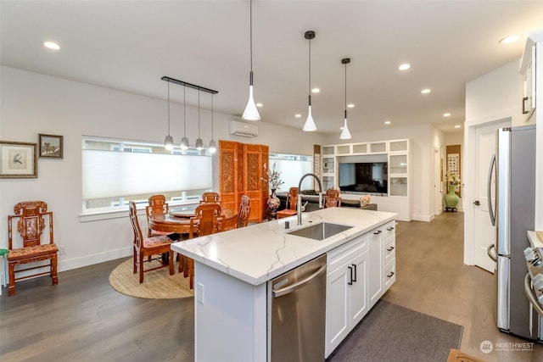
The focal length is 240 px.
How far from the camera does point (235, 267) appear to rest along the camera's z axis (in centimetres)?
131

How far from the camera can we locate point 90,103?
386cm

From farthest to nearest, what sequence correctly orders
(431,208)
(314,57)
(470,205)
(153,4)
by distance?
(431,208)
(470,205)
(314,57)
(153,4)

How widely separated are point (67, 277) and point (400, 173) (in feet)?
25.3

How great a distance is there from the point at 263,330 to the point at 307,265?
438 millimetres

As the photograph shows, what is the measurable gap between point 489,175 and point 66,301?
15.3 feet

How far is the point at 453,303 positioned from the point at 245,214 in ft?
9.29

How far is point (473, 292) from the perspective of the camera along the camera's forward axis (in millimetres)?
2895

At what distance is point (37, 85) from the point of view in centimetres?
340

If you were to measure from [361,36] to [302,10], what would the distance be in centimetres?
76

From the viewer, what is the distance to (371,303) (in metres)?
2.37

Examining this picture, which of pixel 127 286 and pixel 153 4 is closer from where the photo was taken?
pixel 153 4

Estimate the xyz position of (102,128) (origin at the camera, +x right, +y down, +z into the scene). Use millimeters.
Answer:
(-2750, -855, 3971)

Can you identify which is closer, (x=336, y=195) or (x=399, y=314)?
(x=399, y=314)

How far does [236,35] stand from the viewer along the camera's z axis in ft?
8.20

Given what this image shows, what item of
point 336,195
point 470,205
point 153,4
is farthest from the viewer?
point 336,195

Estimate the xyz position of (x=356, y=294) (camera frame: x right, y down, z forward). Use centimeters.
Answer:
(73, 98, 211)

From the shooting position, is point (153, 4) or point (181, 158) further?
point (181, 158)

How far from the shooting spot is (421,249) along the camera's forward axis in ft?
14.7

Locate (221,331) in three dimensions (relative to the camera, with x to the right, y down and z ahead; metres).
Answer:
(-0.30, 0.90, 1.46)

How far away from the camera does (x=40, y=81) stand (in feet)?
11.2

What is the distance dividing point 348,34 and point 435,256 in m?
3.78

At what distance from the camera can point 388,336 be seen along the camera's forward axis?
7.04ft
